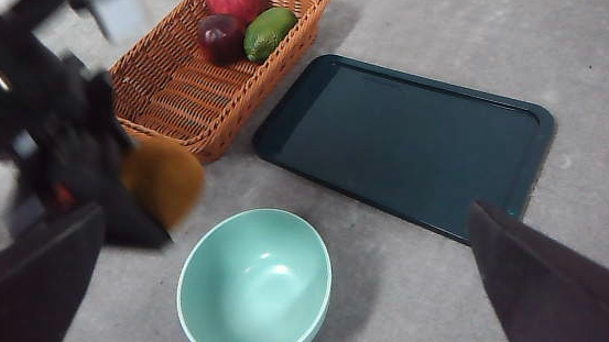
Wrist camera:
Question: Is the gripper more to the left than the plate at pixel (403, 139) is? Write 1 for yes and 0 for no.
Answer: 1

Question: Compute the distance along the gripper's forward axis from the finger tips to the plate. Use cm. Say it as you would aloud.
Answer: Thirty-four centimetres

